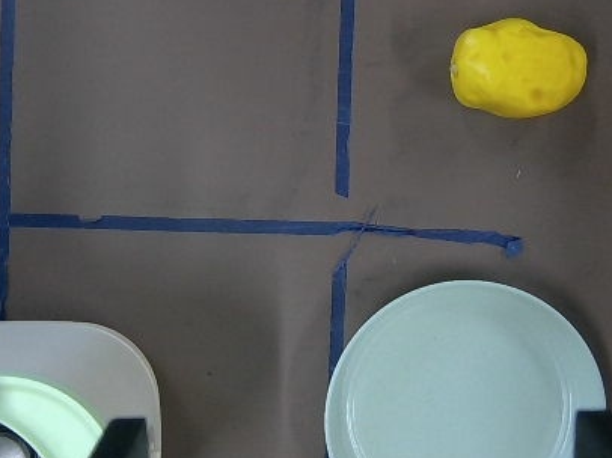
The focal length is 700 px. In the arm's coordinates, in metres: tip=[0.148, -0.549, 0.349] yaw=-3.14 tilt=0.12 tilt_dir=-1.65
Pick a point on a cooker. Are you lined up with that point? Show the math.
Cooker: at (106, 366)
Where the gripper would land: (319, 265)
Offset right in the image ≈ -0.132 m
Offset up in the image ≈ -0.050 m
Image right, in the arm's axes = (cos(yaw), sin(yaw)) = (cos(-3.14), sin(-3.14)) = (-1.000, -0.002)
Image up, in the arm's axes = (-sin(yaw), cos(yaw)) = (0.002, -1.000)
Move = offset right × image right + offset up × image up = -0.132 × (-1.000, -0.002) + (-0.050) × (0.002, -1.000) = (0.132, 0.050) m
New position = tip + move = (0.148, -0.549) + (0.132, 0.050) = (0.280, -0.499) m
Length of the move = √(0.132² + 0.050²) = 0.141 m
Lined up (within 0.02 m)? 0.141 ≥ 0.02, so no
